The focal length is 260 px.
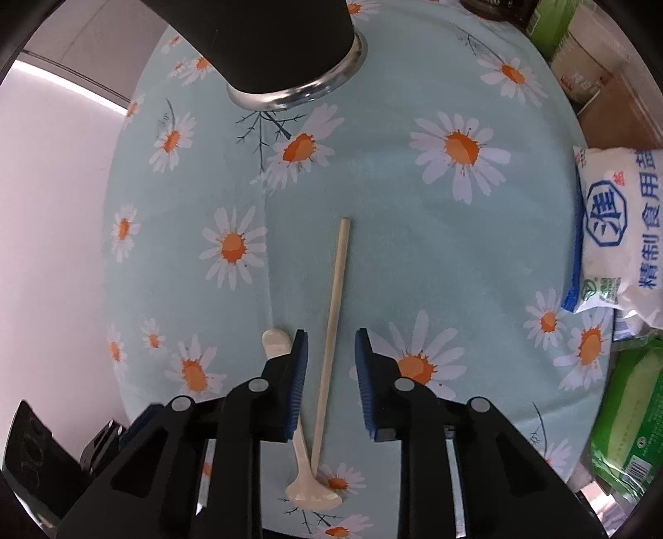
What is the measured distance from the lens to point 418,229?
0.13 m

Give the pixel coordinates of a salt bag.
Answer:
(621, 232)

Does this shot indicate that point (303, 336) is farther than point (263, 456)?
No

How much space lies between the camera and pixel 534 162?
10.9 cm

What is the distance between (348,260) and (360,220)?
0.02m

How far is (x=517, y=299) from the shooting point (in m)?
0.12

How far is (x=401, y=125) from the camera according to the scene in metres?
0.13

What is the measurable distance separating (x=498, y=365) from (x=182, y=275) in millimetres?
220

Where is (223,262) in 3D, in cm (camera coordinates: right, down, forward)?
(-7.0, -0.8, 15.8)

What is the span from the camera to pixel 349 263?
0.454 ft

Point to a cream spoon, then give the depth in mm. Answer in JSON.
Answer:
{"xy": [304, 464], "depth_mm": 140}

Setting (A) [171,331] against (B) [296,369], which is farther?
(A) [171,331]

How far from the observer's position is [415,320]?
130 millimetres

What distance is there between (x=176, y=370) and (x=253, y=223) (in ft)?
0.45

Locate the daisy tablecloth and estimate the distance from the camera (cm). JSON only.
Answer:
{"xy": [414, 232], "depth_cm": 13.0}

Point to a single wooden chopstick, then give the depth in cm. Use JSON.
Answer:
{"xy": [334, 315], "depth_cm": 13.9}

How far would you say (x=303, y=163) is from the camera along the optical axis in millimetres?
145

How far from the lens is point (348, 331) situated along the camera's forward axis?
0.14 m

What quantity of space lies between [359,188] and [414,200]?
31mm

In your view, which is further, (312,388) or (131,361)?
(131,361)

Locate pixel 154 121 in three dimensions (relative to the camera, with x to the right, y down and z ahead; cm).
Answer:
(-18.7, -16.4, 18.7)
